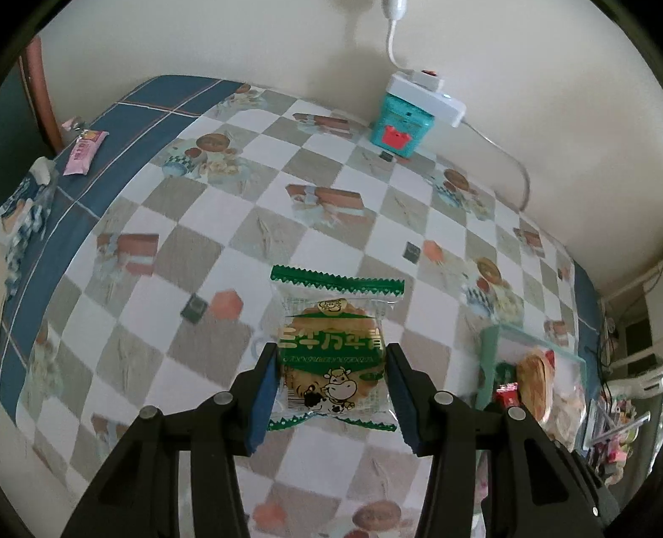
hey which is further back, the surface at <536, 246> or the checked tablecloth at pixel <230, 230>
The surface at <536, 246>.
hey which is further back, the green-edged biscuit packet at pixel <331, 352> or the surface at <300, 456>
The surface at <300, 456>.
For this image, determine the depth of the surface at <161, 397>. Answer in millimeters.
170 millimeters.
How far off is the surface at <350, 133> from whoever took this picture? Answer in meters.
0.380 meters.
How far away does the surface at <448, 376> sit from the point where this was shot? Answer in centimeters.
24.2 centimeters.
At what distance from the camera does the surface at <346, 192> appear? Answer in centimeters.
31.5 centimeters.
